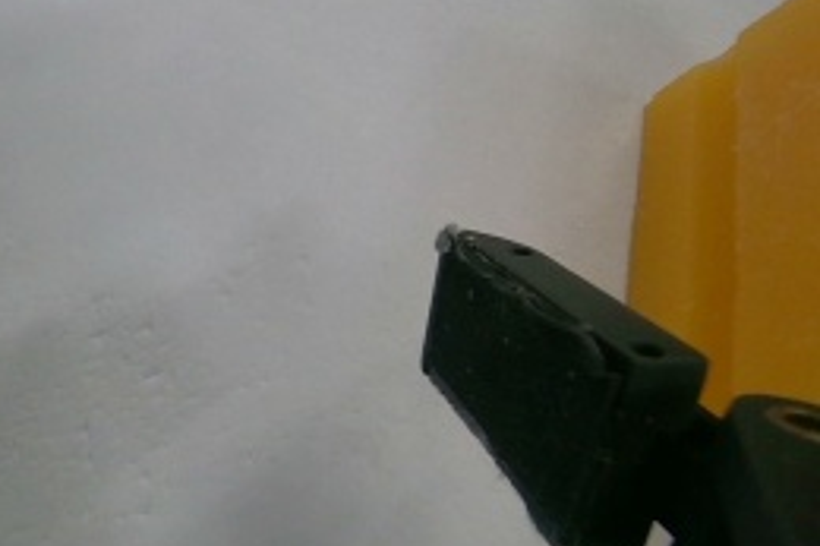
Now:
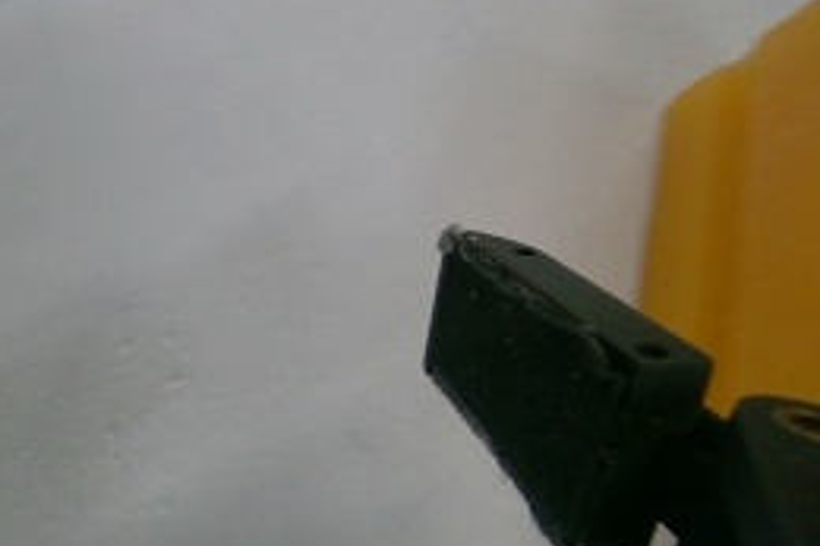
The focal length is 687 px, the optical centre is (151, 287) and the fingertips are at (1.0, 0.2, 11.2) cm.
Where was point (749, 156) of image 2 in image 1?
[738, 148]
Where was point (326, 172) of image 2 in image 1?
[310, 161]
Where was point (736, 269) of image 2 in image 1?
[731, 262]
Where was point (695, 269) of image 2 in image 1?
[687, 264]
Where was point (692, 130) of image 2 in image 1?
[675, 126]
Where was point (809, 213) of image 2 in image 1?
[808, 202]
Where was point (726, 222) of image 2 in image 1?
[718, 215]
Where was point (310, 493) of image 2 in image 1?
[300, 498]
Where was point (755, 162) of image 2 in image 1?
[745, 154]
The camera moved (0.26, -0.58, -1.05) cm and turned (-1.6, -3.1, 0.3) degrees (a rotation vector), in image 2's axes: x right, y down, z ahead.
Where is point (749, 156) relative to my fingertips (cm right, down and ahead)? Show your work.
Same point in image 1: (738, 148)
Lens distortion: small
With the camera's turn undone = (738, 148) rotated by (1.6, 3.1, -0.3) degrees = (809, 117)
Shift in x = 809 − 749 = 60 px
Pixels from centre = 809 − 151 = 658 px
Depth = (focal length × move right − pixels from centre × move ahead) / shift = (687 × 0.26 − 658 × (-1.05)) / 60 = (178.62 − (-690.9)) / 60 = 869.52 / 60 = 14.5 cm
Right of the camera ≈ 12.8 cm
Down from the camera ≈ -2.8 cm
From the fingertips = (right, down, depth) − fingertips = (12.8, -2.8, 14.5) − (1.0, 0.2, 11.2) = (11.8, -3.0, 3.3) cm
Is that point where the fingertips would close? no
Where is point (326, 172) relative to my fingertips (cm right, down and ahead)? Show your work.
Same point in image 1: (310, 161)
Lens distortion: small
With the camera's turn undone = (310, 161) rotated by (1.6, 3.1, -0.3) degrees = (350, 138)
Shift in y = 138 − 172 = -34 px
Pixels from centre = 138 − 287 = -149 px
Depth = (focal length × move down − pixels from centre × move ahead) / shift = (687 × (-0.58) − (-149) × (-1.05)) / (-34) = (-398.46 − 156.45) / (-34) = -554.91 / (-34) = 16.3 cm
Right of the camera = (x − centre x) × depth / focal length = (326 − 151) × 16.3 / 687 = 4.2 cm
Down from the camera = (y − centre y) × depth / focal length = (172 − 287) × 16.3 / 687 = -2.7 cm
From the fingertips = (right, down, depth) − fingertips = (4.2, -2.7, 16.3) − (1.0, 0.2, 11.2) = (3.2, -2.9, 5.1) cm
Is that point where the fingertips would close? no
